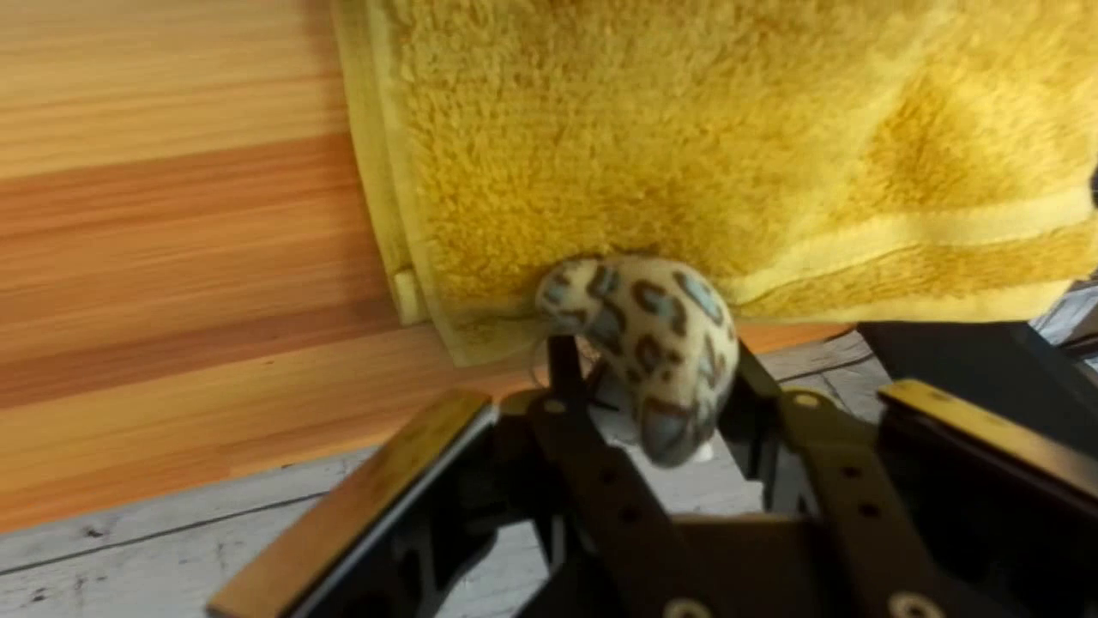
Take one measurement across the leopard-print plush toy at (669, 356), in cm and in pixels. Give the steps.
Real span ~ 4.4 cm
Opposite edges: (596, 258), (716, 420)
Span in the image = sqrt((716 - 596)**2 + (420 - 258)**2) = 202 px
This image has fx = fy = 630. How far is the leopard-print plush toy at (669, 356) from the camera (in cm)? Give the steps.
Depth = focal length * real span / span in the image = 630 * 4.4 / 202 = 13.7 cm
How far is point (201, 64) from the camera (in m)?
0.113
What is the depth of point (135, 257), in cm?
13.5
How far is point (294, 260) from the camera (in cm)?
14.6
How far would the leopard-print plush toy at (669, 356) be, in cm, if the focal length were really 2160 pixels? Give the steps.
Depth = focal length * real span / span in the image = 2160 * 4.4 / 202 = 47.0 cm
